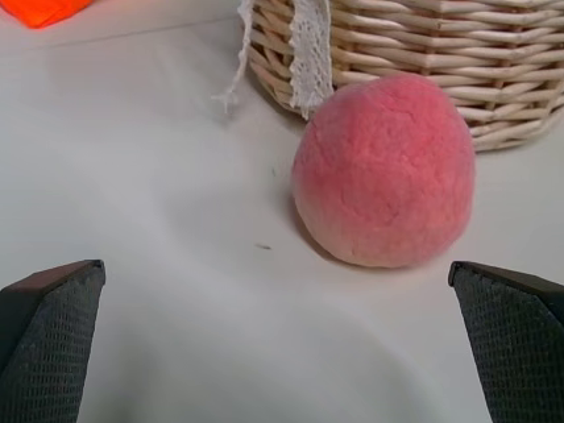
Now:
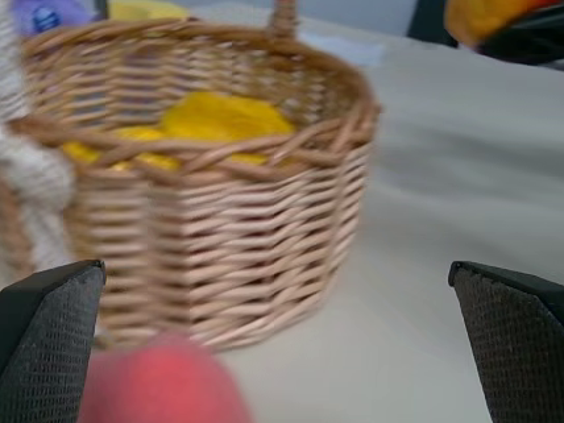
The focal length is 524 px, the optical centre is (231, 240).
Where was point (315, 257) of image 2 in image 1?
[550, 76]
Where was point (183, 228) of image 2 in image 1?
[441, 4]
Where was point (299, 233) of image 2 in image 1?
[545, 43]
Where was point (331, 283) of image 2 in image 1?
[552, 119]
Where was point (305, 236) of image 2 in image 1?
[549, 48]
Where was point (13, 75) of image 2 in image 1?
out of view
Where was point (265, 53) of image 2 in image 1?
out of view
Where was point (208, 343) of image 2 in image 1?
hidden
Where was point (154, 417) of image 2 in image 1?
[409, 119]
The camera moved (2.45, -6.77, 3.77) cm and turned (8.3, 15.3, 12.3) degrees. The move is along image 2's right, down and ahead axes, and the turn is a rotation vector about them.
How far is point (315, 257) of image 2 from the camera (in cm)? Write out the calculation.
In image 1: (550, 76)
Lens distortion: too large to triangulate
Estimated depth ≈ 23.4 cm
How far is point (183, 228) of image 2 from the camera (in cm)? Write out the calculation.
In image 1: (441, 4)
Lens distortion: small
With the camera's turn undone = (441, 4) rotated by (-8.3, -15.3, -12.3) degrees = (245, 79)
Shift in y = 79 − 228 = -149 px
Pixels from centre = 79 − 240 = -161 px
Depth = (focal length × move down − pixels from centre × move ahead) / shift = (524 × (-6.77) − (-161) × 3.77) / (-149) = (-3547.48 − (-606.97)) / (-149) = -2940.51 / (-149) = 19.7 cm
